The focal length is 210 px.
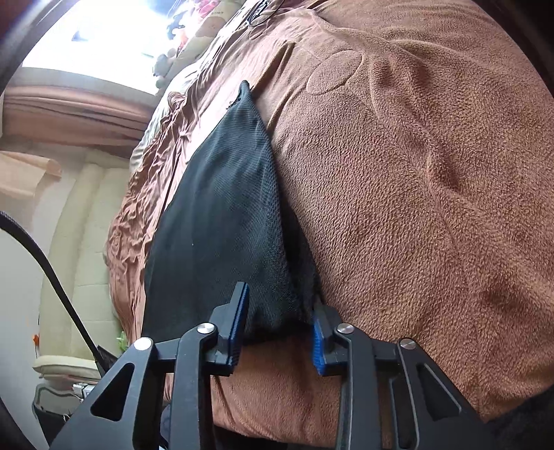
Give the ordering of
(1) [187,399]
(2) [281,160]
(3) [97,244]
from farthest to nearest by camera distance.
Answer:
1. (3) [97,244]
2. (2) [281,160]
3. (1) [187,399]

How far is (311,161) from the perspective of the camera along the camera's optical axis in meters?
0.128

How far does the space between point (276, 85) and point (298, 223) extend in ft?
0.492

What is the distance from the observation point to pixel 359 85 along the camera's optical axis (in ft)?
0.327

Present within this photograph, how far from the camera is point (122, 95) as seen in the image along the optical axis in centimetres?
93.8

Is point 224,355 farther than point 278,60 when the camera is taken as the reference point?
No

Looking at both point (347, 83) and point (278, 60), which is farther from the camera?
point (278, 60)

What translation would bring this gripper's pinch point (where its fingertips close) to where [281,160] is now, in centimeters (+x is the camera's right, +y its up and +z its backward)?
(0.5, 9.2, -2.1)

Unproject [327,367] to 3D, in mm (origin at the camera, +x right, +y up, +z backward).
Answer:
(20, -48, -66)

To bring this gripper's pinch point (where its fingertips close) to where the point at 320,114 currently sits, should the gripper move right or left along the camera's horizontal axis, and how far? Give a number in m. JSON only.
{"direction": "right", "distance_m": 0.030}

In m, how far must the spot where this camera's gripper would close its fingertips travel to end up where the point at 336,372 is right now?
0.068

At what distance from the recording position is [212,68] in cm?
39.0

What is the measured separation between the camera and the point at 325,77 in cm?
12.4

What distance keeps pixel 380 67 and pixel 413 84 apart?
2.6 cm

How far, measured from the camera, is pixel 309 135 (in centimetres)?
12.9

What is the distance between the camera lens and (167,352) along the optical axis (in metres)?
0.065

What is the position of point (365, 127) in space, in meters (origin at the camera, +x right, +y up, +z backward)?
(0.050, 0.060, -0.100)

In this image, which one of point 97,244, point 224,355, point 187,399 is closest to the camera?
point 187,399

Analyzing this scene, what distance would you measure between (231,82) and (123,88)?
4.328ft

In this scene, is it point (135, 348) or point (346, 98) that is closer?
point (135, 348)

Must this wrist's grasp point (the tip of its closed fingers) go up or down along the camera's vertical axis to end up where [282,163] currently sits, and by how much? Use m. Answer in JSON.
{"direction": "up", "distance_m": 0.089}

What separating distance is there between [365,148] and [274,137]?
83 mm

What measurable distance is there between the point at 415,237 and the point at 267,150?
0.120m

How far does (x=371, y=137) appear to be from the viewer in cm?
9.9

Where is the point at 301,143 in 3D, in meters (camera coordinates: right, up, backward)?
(0.018, 0.063, -0.135)

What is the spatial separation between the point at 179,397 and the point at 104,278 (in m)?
1.297

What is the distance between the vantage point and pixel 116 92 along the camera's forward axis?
0.900 meters
